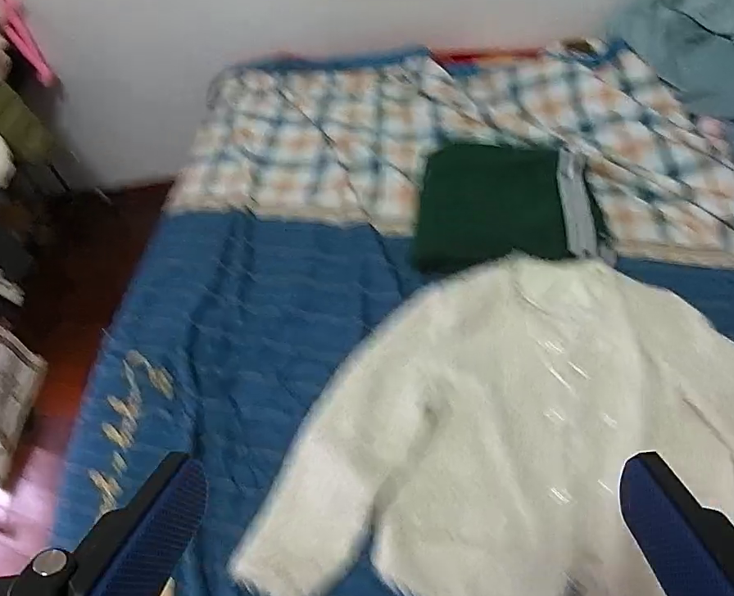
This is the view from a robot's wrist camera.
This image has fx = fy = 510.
Would you say the point at column 442, row 129 lies more than 300 cm from where the camera is?

No.

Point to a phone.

I can't find the phone in this picture.

What depth does the camera see the point at column 54, row 486 at, in centimeters? A rough figure will do.

The distance from the camera to the point at column 54, row 486 is 120 cm.

Find a white cardigan. Give the pixel, then the depth in centimeters.

column 539, row 432, 64 cm

Estimate the distance from the camera to the blue striped bedspread at column 244, row 342. Measure in centimeters. A rough figure will do.

From the viewpoint of this photo, the blue striped bedspread at column 244, row 342 is 82 cm away.

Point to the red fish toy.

I don't see the red fish toy anywhere in the frame.

Depth reading at the folded green garment, in centimeters? A rough figure will do.

The folded green garment has a depth from the camera of 81 cm.

